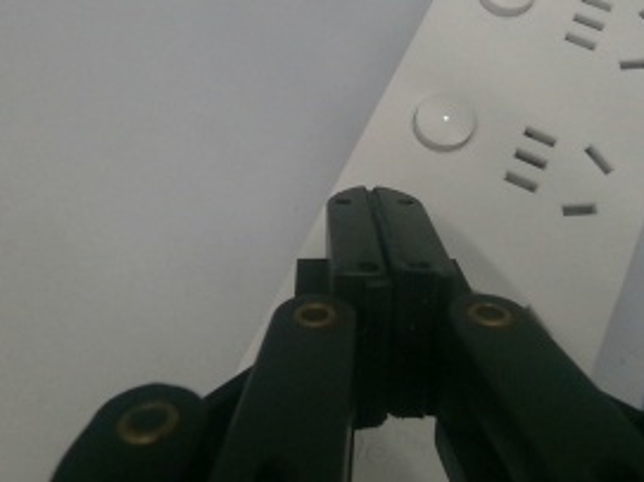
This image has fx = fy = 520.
1. Would the round button at (447, 124) mostly fit inside a crop of the image's right half?
Yes
2. From which side of the photo should a sideways-moving cover start so that the strip stays visible longer than the round button at (447, 124), right or left?
Left
3. Splitting the image down the middle and listing items per half, on which half's list, right or left, does the strip appear?
Right
